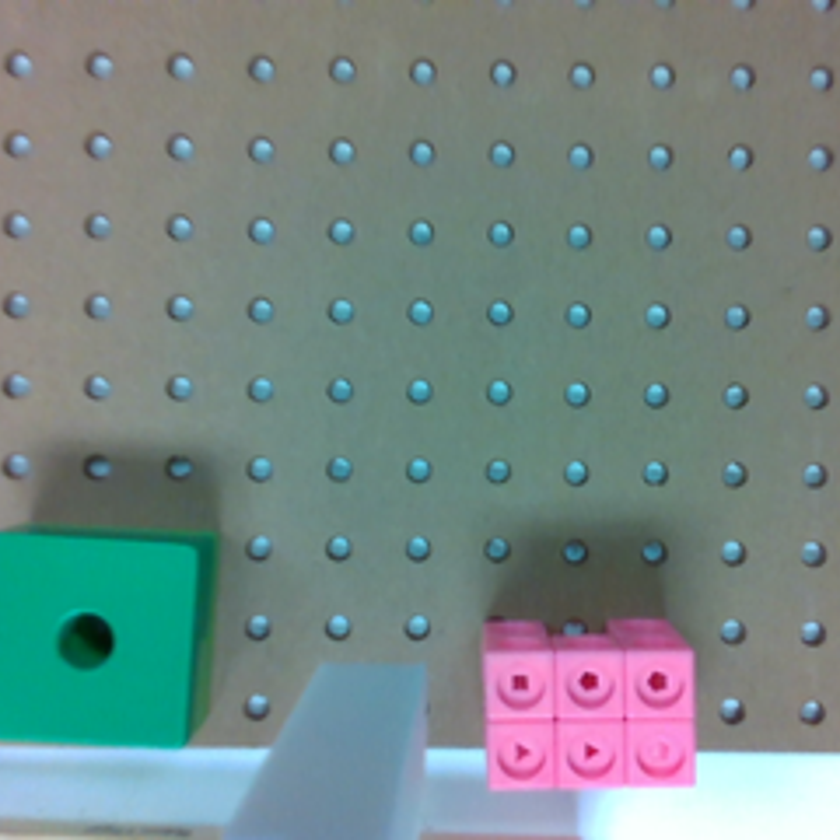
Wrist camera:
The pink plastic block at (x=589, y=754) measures 2cm across.
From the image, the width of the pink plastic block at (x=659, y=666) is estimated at 2cm.
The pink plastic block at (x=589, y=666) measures 2cm across.
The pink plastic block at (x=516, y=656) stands 4cm high.
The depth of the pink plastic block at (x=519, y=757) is 30cm.
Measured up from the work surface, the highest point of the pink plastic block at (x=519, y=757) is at 4cm.
